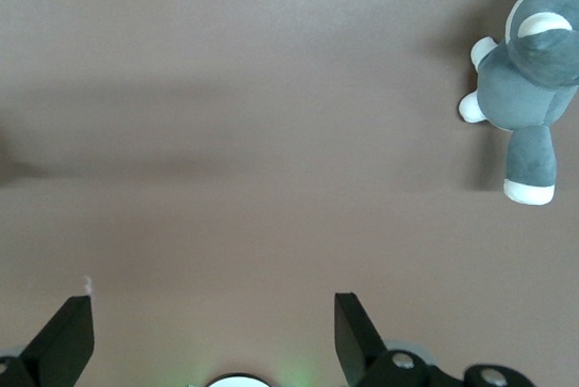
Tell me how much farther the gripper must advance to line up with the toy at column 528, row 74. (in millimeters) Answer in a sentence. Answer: It's 290 mm.
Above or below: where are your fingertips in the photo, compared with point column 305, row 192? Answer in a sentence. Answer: The fingertips appear below point column 305, row 192 in the photo.
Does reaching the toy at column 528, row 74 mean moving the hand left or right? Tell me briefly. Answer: Right, as far as I can tell.
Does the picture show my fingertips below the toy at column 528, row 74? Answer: Yes.
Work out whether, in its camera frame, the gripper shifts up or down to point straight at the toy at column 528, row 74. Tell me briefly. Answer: Up, in the image.
